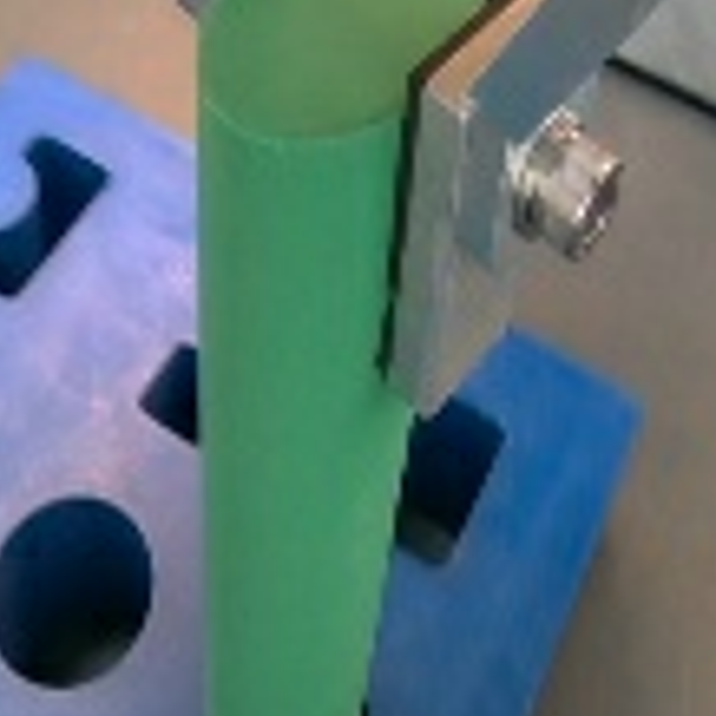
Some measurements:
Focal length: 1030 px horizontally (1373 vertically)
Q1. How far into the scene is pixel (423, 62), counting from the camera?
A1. It's about 12.5 cm away.

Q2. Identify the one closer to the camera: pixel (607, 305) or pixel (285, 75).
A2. Should be pixel (285, 75).

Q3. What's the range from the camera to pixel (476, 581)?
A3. 26.8 cm or so.

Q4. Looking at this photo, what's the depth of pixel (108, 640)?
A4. Estimated at 30.3 cm.

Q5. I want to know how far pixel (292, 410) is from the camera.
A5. That's 14.4 cm.

